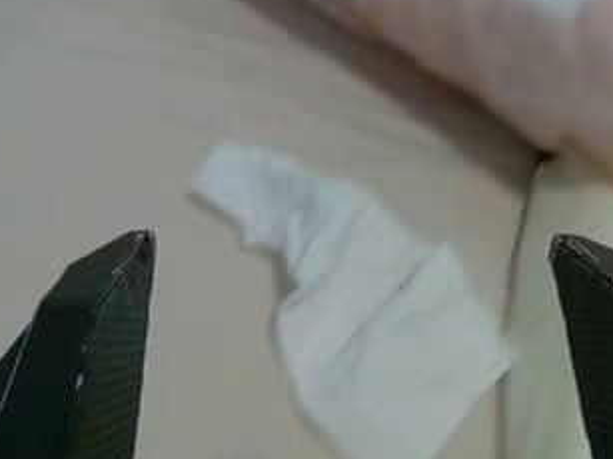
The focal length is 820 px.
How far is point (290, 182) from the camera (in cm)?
38.8
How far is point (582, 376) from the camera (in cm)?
10.4
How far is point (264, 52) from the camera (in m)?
0.482
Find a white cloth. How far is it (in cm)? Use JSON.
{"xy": [392, 346], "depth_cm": 35.2}
